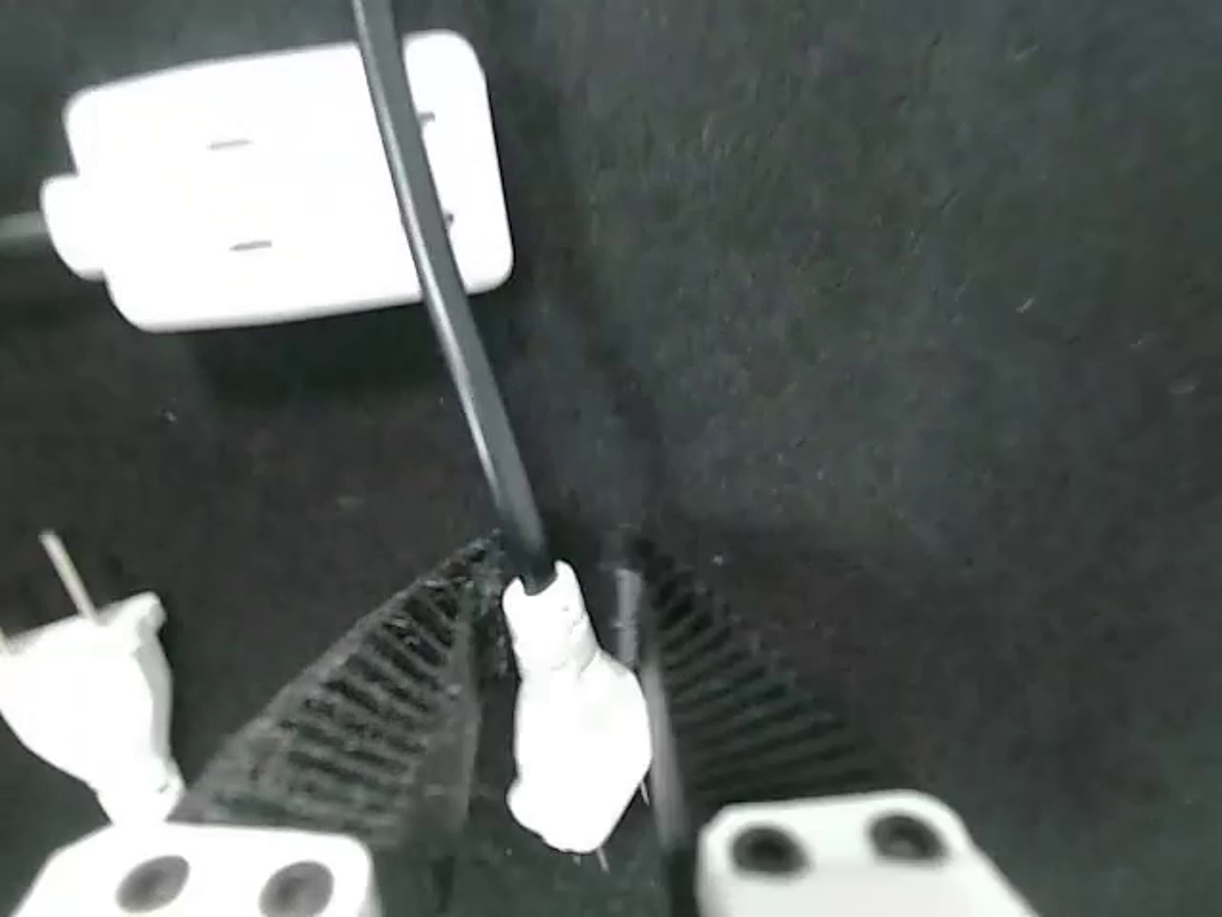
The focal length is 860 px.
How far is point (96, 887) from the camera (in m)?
0.068
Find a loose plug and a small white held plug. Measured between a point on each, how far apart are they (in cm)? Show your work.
Loose plug: at (86, 698), depth ≈ 13.0 cm
Small white held plug: at (568, 736), depth ≈ 11.6 cm
Gap across the image ≈ 7.2 cm
Depth gap = 13.0 - 11.6 = 1.4 cm
Total distance = √(gap across the image² + depth gap²) = √(7.2² + 1.4²) = 7.3 cm
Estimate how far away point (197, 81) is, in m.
0.100
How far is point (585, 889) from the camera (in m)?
0.145
